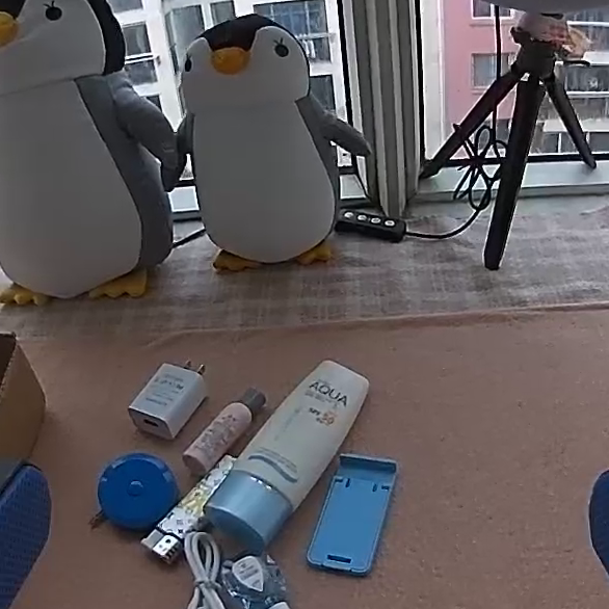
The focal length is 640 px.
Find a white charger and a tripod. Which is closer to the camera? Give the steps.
White charger: pixel (171, 394), depth: about 42.3 cm
Tripod: pixel (530, 75), depth: about 49.1 cm
Comparison: 42.3 < 49.1
Closer to the camera: white charger
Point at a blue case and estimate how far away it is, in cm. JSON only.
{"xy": [363, 483], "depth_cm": 37.2}
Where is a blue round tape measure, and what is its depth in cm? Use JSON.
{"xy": [137, 488], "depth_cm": 36.6}
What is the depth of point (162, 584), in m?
0.329
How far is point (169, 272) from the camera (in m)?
0.584
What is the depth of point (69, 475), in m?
0.398
